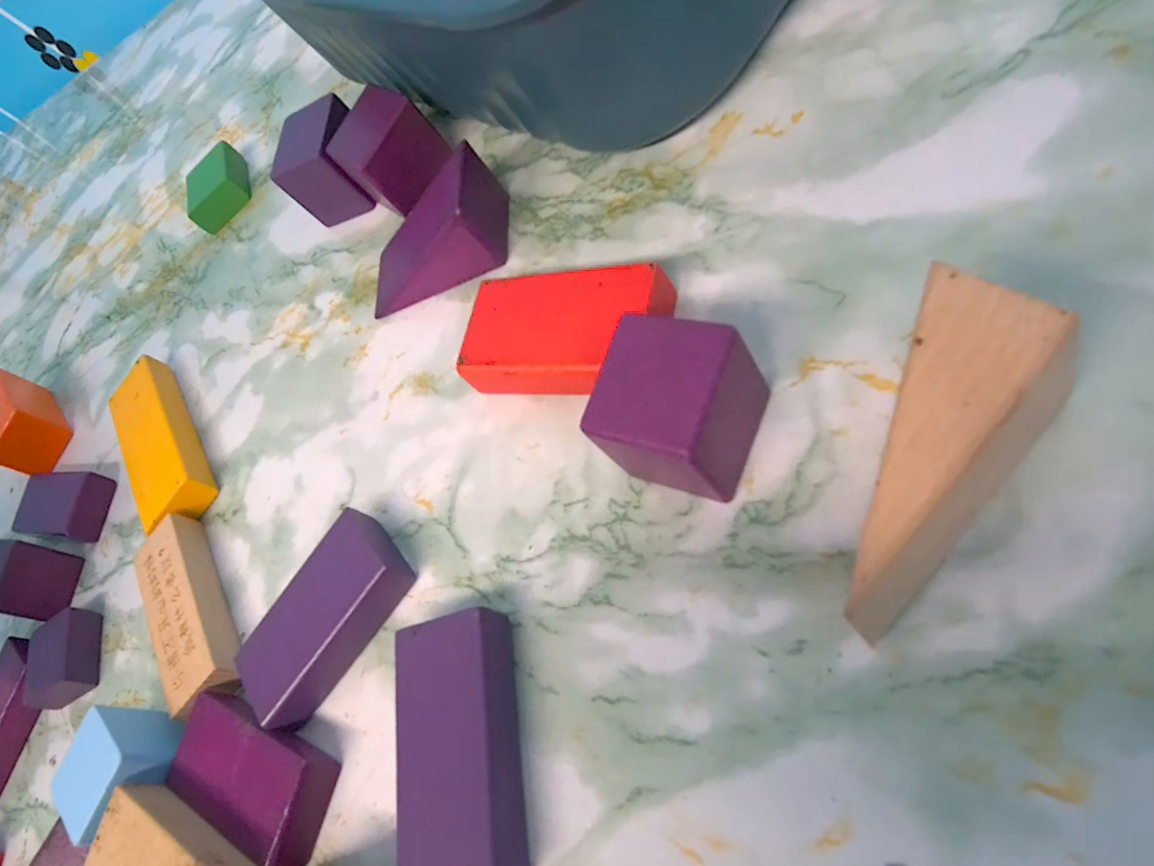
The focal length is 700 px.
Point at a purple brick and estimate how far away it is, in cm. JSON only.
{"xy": [352, 581], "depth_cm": 20.4}
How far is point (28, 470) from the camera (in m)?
0.354
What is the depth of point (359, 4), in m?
0.198
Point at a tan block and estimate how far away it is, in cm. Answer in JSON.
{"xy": [157, 839], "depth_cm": 19.2}
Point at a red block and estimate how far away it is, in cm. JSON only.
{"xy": [540, 328], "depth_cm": 19.5}
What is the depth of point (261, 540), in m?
0.254
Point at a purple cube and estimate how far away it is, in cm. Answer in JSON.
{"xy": [681, 389], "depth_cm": 15.0}
